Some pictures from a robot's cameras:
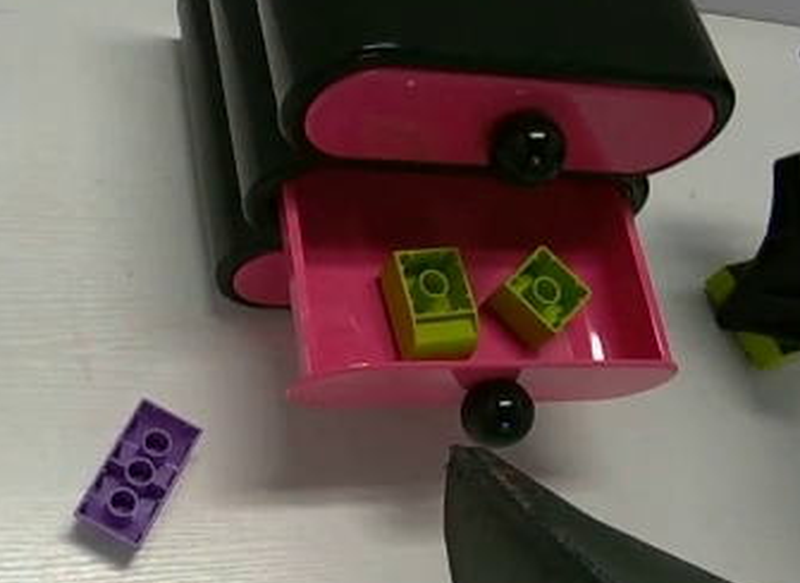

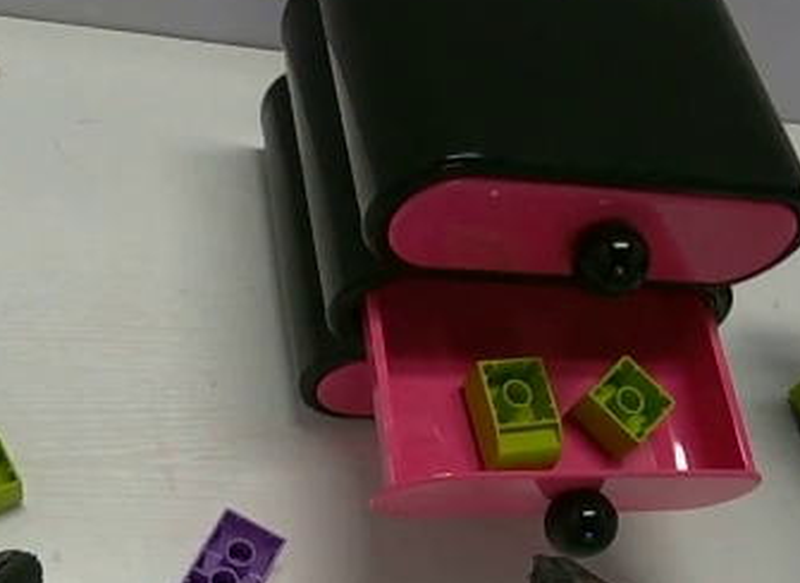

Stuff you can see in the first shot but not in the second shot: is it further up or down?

down

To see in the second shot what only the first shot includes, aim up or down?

down

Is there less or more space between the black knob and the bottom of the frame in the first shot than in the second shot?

more

